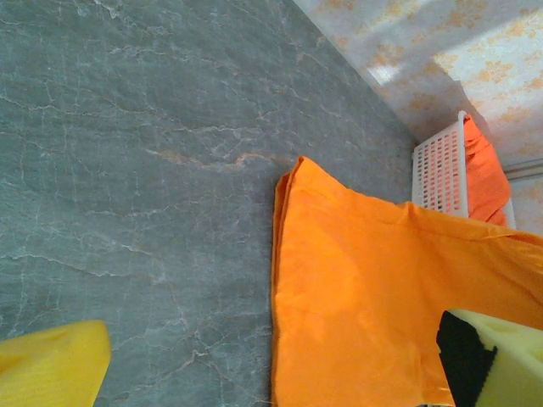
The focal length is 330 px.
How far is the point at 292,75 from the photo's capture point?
0.43m

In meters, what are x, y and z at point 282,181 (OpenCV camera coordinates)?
(0.016, -0.026, 0.368)

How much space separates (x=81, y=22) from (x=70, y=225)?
0.15 meters

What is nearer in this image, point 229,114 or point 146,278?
point 146,278

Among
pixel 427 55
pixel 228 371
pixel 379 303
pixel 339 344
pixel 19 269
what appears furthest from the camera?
pixel 427 55

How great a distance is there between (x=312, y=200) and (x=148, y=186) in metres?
0.19

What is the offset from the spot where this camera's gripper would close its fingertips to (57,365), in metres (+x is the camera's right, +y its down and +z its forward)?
(-0.048, 0.001, -0.019)

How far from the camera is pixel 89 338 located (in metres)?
0.09

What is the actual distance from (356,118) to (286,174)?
0.729ft

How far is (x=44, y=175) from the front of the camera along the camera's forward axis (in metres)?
0.21

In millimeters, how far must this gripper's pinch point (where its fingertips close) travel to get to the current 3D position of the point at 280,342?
250

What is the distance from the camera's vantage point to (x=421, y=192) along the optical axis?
1.966ft

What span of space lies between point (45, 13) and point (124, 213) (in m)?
0.15

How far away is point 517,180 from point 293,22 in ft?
2.32

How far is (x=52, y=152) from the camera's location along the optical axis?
219 mm

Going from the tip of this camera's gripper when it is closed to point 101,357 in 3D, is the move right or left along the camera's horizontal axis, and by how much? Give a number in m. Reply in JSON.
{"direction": "left", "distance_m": 0.047}

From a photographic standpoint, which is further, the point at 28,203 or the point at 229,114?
the point at 229,114

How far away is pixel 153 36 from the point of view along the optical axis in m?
0.29

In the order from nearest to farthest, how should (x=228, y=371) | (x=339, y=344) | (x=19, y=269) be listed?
1. (x=19, y=269)
2. (x=228, y=371)
3. (x=339, y=344)

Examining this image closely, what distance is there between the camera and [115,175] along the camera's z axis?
0.25 meters

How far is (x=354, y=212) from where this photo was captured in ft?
1.39

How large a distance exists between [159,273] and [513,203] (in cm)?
87.8

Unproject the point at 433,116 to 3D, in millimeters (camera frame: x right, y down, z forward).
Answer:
(348, -184, 695)

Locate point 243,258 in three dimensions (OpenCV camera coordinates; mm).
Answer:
(-23, 51, 316)

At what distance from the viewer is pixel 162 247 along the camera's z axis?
0.26m

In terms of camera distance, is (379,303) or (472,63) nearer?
(379,303)

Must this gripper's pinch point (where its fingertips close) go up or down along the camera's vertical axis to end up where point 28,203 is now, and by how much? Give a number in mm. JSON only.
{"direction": "up", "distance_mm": 35}
